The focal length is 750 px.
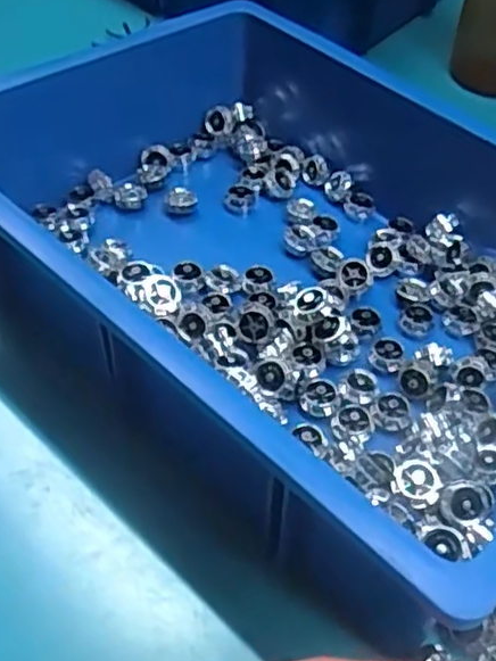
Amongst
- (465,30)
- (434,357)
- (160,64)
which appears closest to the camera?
(434,357)

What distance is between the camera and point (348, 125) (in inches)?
25.36

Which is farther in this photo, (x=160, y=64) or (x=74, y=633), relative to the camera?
(x=160, y=64)

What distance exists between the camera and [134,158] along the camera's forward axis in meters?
0.660

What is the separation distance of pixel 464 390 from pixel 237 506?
6.54 inches

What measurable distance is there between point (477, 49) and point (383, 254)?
40.2 cm

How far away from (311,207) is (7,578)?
35.5 centimetres

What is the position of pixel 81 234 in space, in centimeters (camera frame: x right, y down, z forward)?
(-12.3, -7.1, 57.0)

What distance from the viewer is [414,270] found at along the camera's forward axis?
0.561 m

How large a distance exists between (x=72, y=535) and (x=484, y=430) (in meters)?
0.247

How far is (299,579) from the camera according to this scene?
0.380 m

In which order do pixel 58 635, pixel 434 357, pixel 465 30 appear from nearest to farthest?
pixel 58 635, pixel 434 357, pixel 465 30

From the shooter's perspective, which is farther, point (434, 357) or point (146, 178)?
point (146, 178)

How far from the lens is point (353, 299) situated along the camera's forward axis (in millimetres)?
531

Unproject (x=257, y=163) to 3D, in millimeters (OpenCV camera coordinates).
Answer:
(9, -144, 650)

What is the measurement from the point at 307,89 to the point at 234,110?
0.071 m

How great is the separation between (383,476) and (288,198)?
295 mm

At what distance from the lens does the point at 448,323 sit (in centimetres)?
52.4

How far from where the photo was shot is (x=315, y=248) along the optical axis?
57.3cm

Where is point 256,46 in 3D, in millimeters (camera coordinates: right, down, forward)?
(9, -248, 659)

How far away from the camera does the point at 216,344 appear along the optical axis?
46.0 centimetres

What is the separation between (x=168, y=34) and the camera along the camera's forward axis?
0.621 meters

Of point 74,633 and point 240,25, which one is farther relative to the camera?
point 240,25
